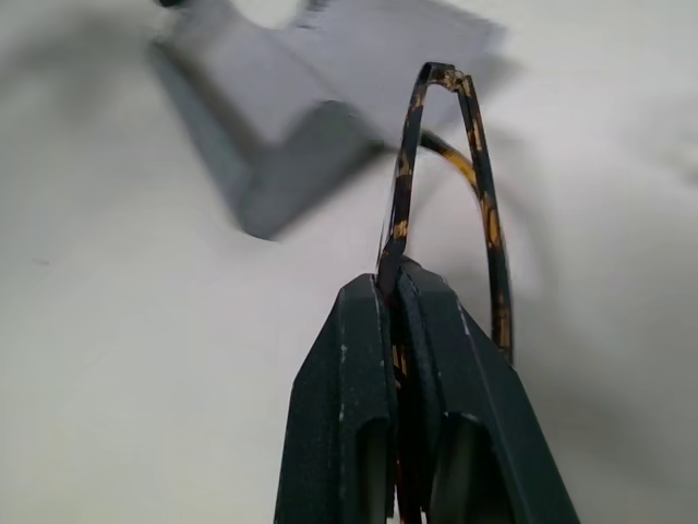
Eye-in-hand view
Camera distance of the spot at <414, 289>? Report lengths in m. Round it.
The depth is 0.08 metres.
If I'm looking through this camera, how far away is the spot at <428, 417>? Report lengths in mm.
Looks like 61 millimetres.
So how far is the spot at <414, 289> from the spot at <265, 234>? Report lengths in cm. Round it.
About 11 centimetres apart.
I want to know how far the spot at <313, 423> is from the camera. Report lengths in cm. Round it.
The camera is 6 centimetres from the spot at <313, 423>.
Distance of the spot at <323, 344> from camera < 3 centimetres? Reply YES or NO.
NO
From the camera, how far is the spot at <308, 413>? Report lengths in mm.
60 millimetres from the camera.
